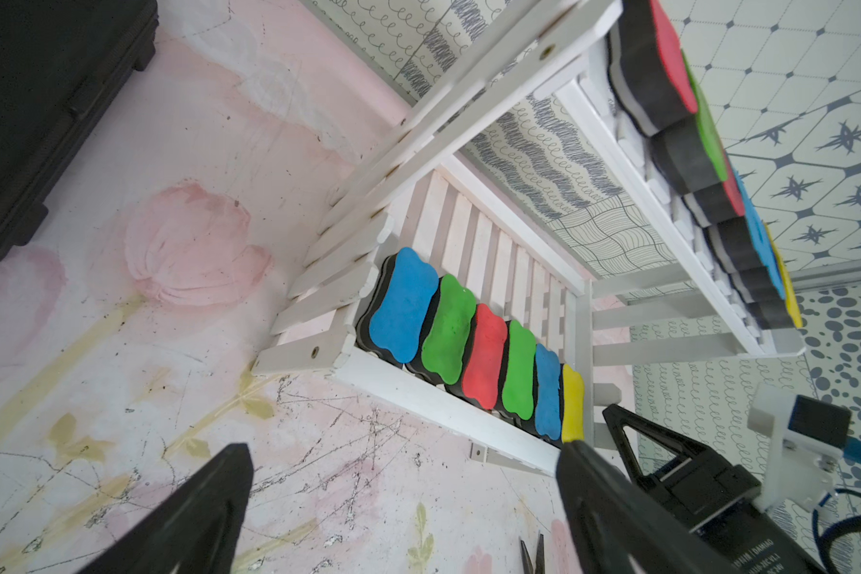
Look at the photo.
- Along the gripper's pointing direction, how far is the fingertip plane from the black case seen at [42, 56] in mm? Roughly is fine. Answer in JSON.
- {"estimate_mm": 176}
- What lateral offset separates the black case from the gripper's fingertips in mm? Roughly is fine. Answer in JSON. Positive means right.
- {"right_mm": -225}
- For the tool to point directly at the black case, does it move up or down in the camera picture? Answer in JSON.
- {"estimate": "up"}
